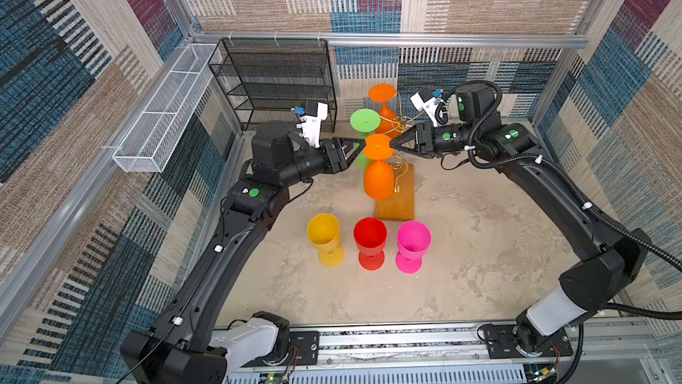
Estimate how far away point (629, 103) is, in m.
0.807
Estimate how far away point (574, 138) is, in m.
1.047
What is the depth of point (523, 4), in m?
0.919
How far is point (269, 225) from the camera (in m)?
0.508
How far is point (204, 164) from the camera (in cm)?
102.9
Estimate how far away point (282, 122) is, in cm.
53.5
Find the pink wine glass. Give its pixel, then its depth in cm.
(414, 238), 81.1 cm
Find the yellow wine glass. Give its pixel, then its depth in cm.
(320, 231), 80.6 cm
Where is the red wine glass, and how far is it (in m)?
(370, 241), 0.750 m
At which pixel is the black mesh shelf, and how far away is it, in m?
(272, 78), 1.110 m
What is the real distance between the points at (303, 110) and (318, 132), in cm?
5.3
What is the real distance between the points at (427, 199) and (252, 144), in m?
0.659
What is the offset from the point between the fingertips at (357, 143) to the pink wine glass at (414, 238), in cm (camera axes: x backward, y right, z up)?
-13.7, 14.1, -24.5
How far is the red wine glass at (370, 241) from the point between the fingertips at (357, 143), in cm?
24.9
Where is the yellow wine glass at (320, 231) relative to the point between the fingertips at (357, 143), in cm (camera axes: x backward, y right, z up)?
-13.3, -10.5, -22.6
